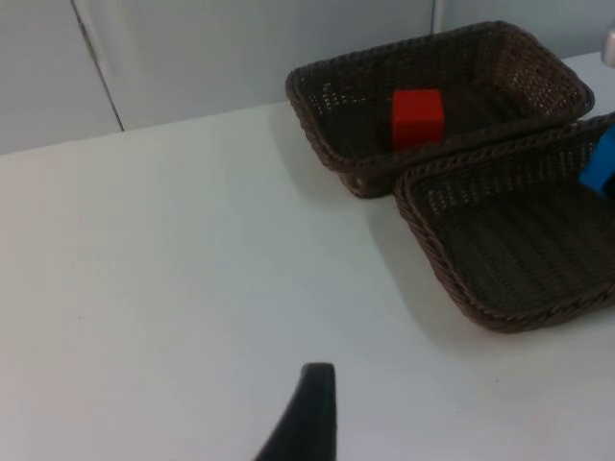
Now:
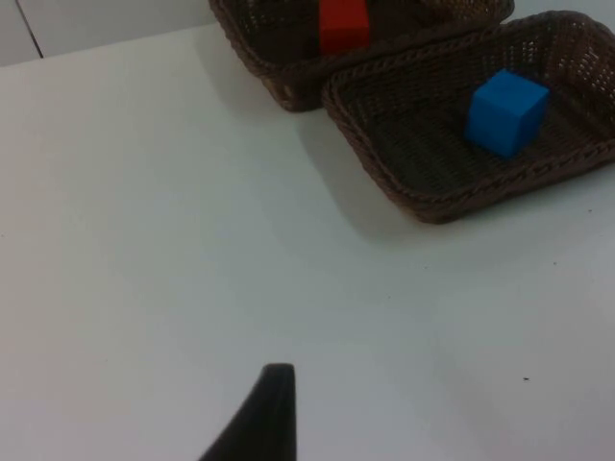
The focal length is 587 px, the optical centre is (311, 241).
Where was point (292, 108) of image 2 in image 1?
[363, 195]
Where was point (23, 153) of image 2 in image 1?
[104, 232]
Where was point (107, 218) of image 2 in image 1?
[179, 305]
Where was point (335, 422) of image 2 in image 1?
out of view
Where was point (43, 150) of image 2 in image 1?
[122, 230]
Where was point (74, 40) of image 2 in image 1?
[155, 117]
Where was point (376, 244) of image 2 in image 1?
[445, 350]
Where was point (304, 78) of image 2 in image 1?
[376, 172]
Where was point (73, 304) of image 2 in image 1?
[144, 398]
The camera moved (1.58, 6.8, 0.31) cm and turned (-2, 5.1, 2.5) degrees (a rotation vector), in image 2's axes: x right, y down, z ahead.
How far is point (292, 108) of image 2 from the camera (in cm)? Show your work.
In image 1: (363, 195)
Lens distortion: small
Without the rotation = (363, 195) rotated by (2, -5.1, -2.5) degrees = (308, 173)
Shift in y = 173 - 108 = 65 px
Pixels from centre = 173 - 241 = -68 px
Depth = (focal length · move down - pixels from centre · move ahead) / shift = (587 · 6.8 - (-68) · 0.31) / 65 = (3991.6 - (-21.08)) / 65 = 4012.68 / 65 = 61.7 cm
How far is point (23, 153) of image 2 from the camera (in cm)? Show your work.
In image 1: (104, 232)
Lens distortion: small
Without the rotation = (104, 232) rotated by (2, -5.1, -2.5) degrees = (42, 221)
Shift in y = 221 - 153 = 68 px
Pixels from centre = 221 - 241 = -20 px
Depth = (focal length · move down - pixels from centre · move ahead) / shift = (587 · 6.8 - (-20) · 0.31) / 68 = (3991.6 - (-6.2)) / 68 = 3997.8 / 68 = 58.8 cm
